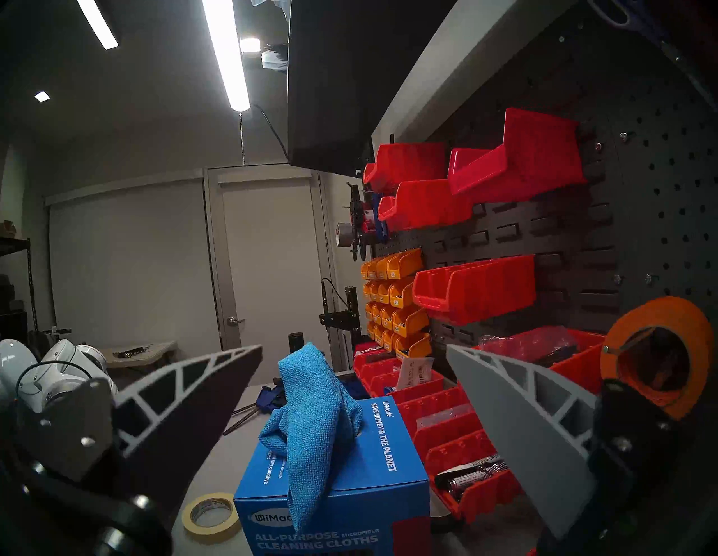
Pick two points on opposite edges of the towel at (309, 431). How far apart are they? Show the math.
Real span ≈ 14.4 cm
Edges: (289, 510), (327, 364)
Apparent span = √((327 - 289)² + (510 - 364)²) = 151 px
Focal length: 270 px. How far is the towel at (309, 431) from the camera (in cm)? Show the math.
Distance from the camera = focal length · real span / apparent span = 270 · 14.4 / 151 = 25.7 cm
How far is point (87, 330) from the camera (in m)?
2.152
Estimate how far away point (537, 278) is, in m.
0.374
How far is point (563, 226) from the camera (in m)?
0.324
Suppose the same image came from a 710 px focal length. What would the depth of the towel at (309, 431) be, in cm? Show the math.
Distance from the camera = focal length · real span / apparent span = 710 · 14.4 / 151 = 67.7 cm
